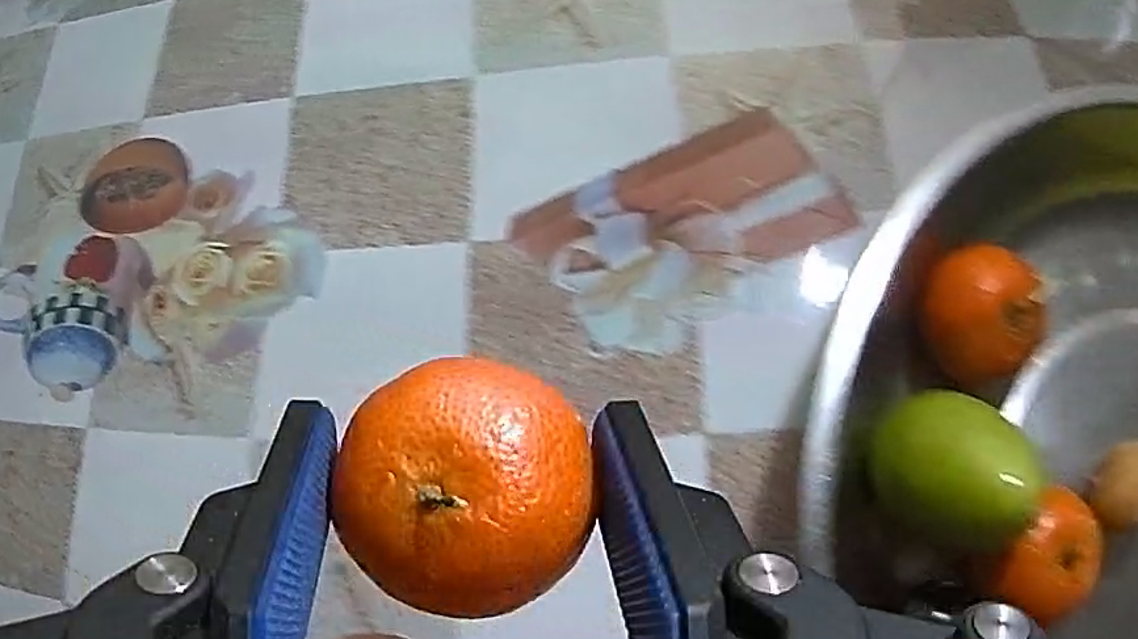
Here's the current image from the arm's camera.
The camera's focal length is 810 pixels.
How far are the large orange at column 462, row 508 and the green apple at column 952, row 466 from each other? (in centimeters) A rough figure will do. Use a full sentence.
Answer: The estimated distance from the green apple at column 952, row 466 to the large orange at column 462, row 508 is 12 cm.
Estimate how far from the lens the green apple at column 952, row 466 is. (in centimeters) A rough figure will do. Use a full sentence.
Answer: Looking through the camera, the green apple at column 952, row 466 is about 15 cm away.
Determine whether the large orange at column 462, row 508 is wider than 7 cm. Answer yes or no.
Answer: no
